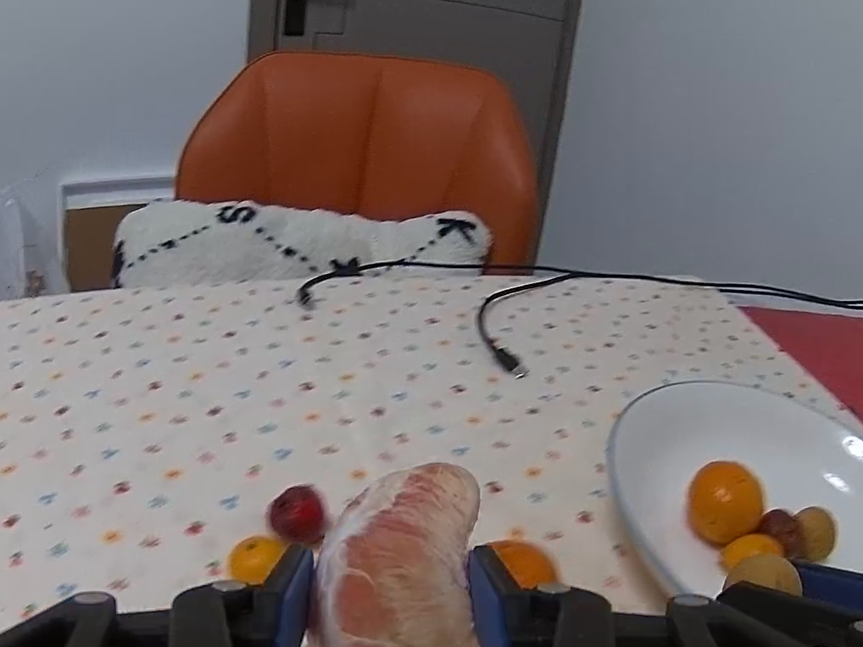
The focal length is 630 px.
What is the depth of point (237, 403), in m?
0.338
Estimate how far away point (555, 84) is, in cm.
158.6
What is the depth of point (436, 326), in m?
0.436
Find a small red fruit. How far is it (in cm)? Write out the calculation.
Location: (299, 511)
Opposite edges: (267, 514), (325, 514)
Span in the image = 325 - 267 = 58 px
True span: about 2.4 cm
Distance = focal length * true span / span in the image = 630 * 2.4 / 58 = 26.1 cm
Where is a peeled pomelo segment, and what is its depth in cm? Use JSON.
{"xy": [393, 642], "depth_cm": 12.9}
